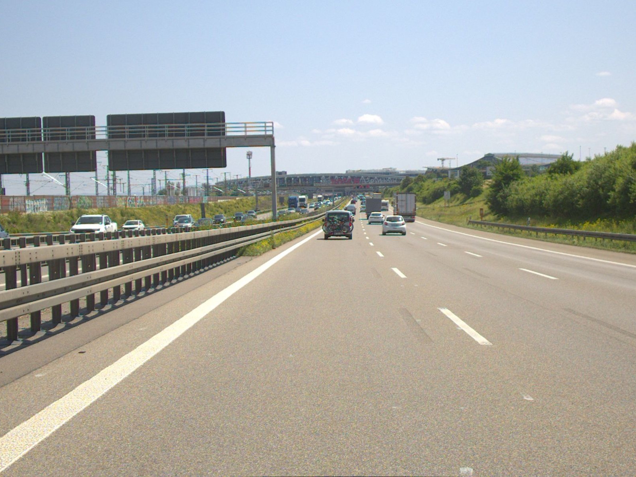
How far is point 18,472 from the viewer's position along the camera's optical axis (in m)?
8.15

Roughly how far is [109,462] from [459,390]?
4.46 m

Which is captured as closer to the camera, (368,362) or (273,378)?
(273,378)

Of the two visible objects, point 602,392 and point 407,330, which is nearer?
point 602,392

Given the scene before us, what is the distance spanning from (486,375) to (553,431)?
11.2 ft

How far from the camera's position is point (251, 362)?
47.0 feet

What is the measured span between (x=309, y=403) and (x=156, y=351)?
4.49 metres

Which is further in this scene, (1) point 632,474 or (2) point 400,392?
(2) point 400,392

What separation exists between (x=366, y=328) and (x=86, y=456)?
33.9 feet

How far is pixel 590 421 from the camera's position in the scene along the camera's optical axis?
10250mm

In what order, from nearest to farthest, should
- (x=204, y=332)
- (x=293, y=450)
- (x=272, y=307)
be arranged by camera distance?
(x=293, y=450)
(x=204, y=332)
(x=272, y=307)

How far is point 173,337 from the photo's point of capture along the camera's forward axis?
17270mm

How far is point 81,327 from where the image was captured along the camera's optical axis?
18.7 metres

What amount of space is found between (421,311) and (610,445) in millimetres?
12907

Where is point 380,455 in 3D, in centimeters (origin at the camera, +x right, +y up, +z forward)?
(40, -139, 877)

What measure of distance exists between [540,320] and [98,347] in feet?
23.7

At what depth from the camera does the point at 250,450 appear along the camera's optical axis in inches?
354

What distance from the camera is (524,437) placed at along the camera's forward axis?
9.53m

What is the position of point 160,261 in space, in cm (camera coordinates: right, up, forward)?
(-292, -43, 2535)

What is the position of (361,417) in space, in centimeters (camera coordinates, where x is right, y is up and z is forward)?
(33, -136, 1042)

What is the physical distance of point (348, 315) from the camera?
21.0m

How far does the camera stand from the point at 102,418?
33.5ft

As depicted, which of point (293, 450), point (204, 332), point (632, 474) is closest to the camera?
point (632, 474)
